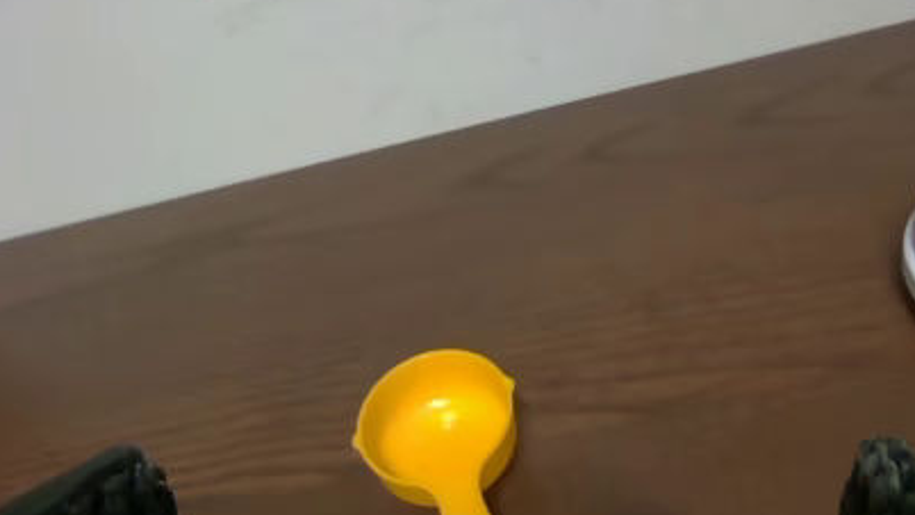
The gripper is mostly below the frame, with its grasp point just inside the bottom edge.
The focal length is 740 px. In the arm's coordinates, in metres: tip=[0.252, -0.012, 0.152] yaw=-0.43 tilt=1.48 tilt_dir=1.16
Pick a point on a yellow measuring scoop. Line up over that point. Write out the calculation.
Yellow measuring scoop: at (442, 454)
Going straight down, the gripper lands: below the image
Error right in the image ≈ -0.064 m
Error up in the image ≈ 0.153 m
Image right, in the arm's axes = (cos(yaw), sin(yaw)) = (cos(-0.43), sin(-0.43)) = (0.909, -0.417)
Image up, in the arm's axes = (-sin(yaw), cos(yaw)) = (0.417, 0.909)
Move = error right × image right + error up × image up = -0.064 × (0.909, -0.417) + 0.153 × (0.417, 0.909) = (0.006, 0.166) m
Target = tip + move = (0.252, -0.012) + (0.006, 0.166) = (0.258, 0.154) m
Length of the move = √(0.006² + 0.166²) = 0.166 m
Already lined up (within 0.02 m)? 0.166 ≥ 0.02, so no
